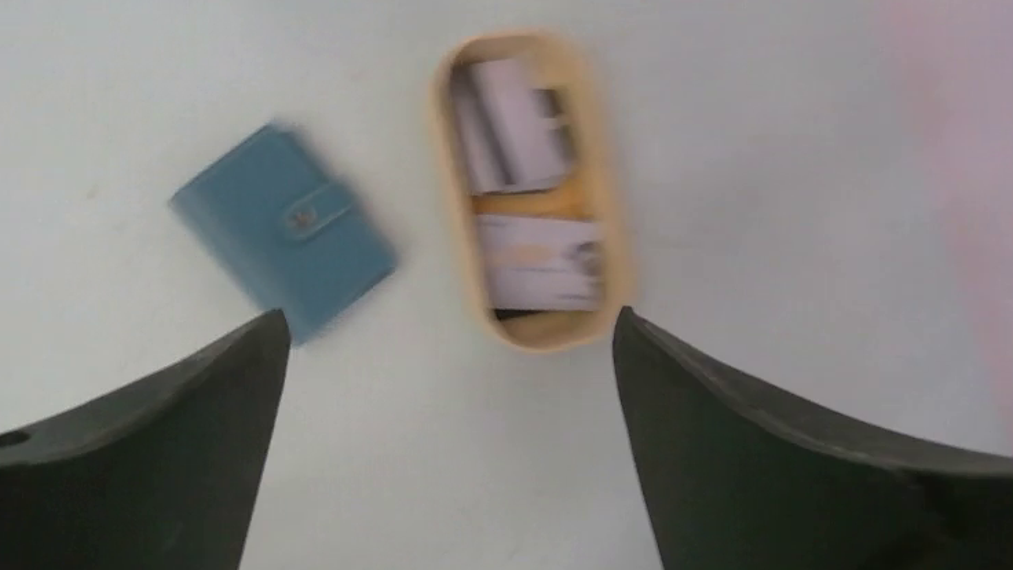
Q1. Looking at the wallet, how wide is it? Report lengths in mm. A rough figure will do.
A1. 105

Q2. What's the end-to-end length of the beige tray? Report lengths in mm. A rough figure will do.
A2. 192

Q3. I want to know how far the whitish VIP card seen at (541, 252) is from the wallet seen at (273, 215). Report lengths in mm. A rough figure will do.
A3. 163

